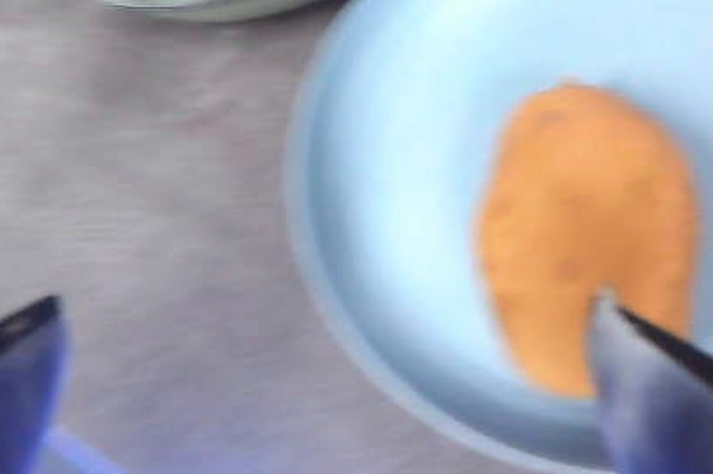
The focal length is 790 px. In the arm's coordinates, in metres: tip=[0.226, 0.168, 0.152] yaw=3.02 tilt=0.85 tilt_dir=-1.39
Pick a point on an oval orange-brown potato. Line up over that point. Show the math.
Oval orange-brown potato: pixel (589, 209)
Spot straight below the gripper: (457, 412)
Error right in the image: about 0.046 m
Error up in the image: about 0.047 m
Image right, in the arm's axes = (cos(yaw), sin(yaw)) = (cos(3.02), sin(3.02)) = (-0.993, 0.121)
Image up, in the arm's axes = (-sin(yaw), cos(yaw)) = (-0.121, -0.993)
Move = error right * image right + error up * image up = 0.046 * (-0.993, 0.121) + 0.047 * (-0.121, -0.993) = (-0.051, -0.041) m
Target = tip + move = (0.226, 0.168) + (-0.051, -0.041) = (0.175, 0.127) m
Length of the move = sqrt((-0.051)^2 + (-0.041)^2) = 0.065 m
Already lined up (within 0.02 m)? 0.065 >= 0.02, so no
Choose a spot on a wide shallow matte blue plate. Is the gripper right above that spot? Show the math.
Wide shallow matte blue plate: pixel (706, 0)
Spot straight below the gripper: (457, 412)
Error right in the image: about 0.094 m
Error up in the image: about 0.135 m
Image right, in the arm's axes = (cos(yaw), sin(yaw)) = (cos(3.02), sin(3.02)) = (-0.993, 0.121)
Image up, in the arm's axes = (-sin(yaw), cos(yaw)) = (-0.121, -0.993)
Move = error right * image right + error up * image up = 0.094 * (-0.993, 0.121) + 0.135 * (-0.121, -0.993) = (-0.110, -0.123) m
Target = tip + move = (0.226, 0.168) + (-0.110, -0.123) = (0.116, 0.045) m
Length of the move = sqrt((-0.110)^2 + (-0.123)^2) = 0.165 m
Lined up (within 0.02 m)? 0.165 >= 0.02, so no
